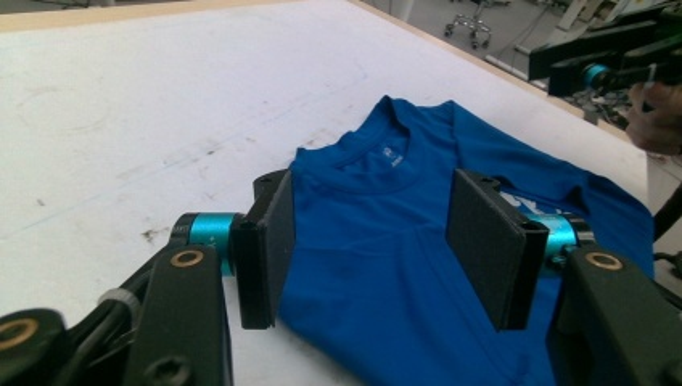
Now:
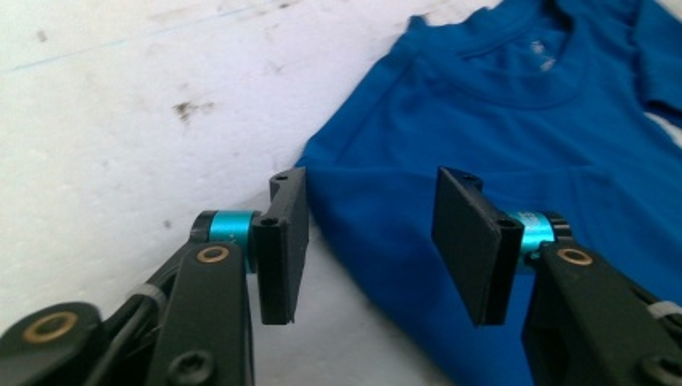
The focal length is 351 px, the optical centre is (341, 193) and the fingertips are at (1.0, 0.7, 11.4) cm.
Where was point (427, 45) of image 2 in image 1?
[309, 165]
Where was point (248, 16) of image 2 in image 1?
[186, 164]
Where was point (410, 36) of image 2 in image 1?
[297, 161]
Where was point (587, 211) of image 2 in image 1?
[431, 253]
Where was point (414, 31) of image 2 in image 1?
[299, 158]
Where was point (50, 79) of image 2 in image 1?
[51, 231]
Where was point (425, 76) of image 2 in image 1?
[311, 185]
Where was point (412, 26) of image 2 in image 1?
[298, 155]
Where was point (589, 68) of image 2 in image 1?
[425, 158]
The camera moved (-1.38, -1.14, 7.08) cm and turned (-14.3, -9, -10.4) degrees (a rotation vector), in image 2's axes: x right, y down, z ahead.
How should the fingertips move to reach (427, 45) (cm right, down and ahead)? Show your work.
In image 1: (309, 165)
Lens distortion: small
Without the rotation = (309, 165) rotated by (14.3, 9, 10.4) degrees = (378, 73)
Shift in x = 378 - 427 = -49 px
Pixels from centre = 378 - 341 = 37 px
Depth = (focal length * move right - pixels from centre * move ahead) / shift = (351 * (-1.38) - 37 * 7.08) / (-49) = (-484.38 - 261.96) / (-49) = -746.34 / (-49) = 15.2 cm
Right of the camera = (x - centre x) * depth / focal length = (427 - 341) * 15.2 / 351 = 3.7 cm
Down from the camera = (y - centre y) * depth / focal length = (45 - 193) * 15.2 / 351 = -6.4 cm
From the fingertips = (right, down, depth) - fingertips = (3.7, -6.4, 15.2) - (1.0, 0.7, 11.4) = (2.7, -7.1, 3.8) cm
Is that point where the fingertips would close? no
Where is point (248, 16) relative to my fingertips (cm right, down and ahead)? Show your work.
In image 1: (186, 164)
Lens distortion: small
Without the rotation = (186, 164) rotated by (14.3, 9, 10.4) degrees = (256, 53)
Shift in y = 53 - 16 = 37 px
Pixels from centre = 53 - 193 = -140 px
Depth = (focal length * move down - pixels from centre * move ahead) / shift = (351 * (-1.14) - (-140) * 7.08) / 37 = (-400.14 - (-991.2)) / 37 = 591.06 / 37 = 16.0 cm
Right of the camera = (x - centre x) * depth / focal length = (248 - 341) * 16.0 / 351 = -4.2 cm
Down from the camera = (y - centre y) * depth / focal length = (16 - 193) * 16.0 / 351 = -8.1 cm
From the fingertips = (right, down, depth) - fingertips = (-4.2, -8.1, 16.0) - (1.0, 0.7, 11.4) = (-5.2, -8.8, 4.6) cm
Is that point where the fingertips would close? no
